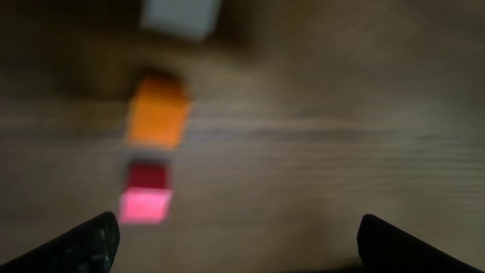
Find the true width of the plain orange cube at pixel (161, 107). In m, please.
0.027m

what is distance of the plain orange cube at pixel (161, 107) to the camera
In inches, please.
4.7in

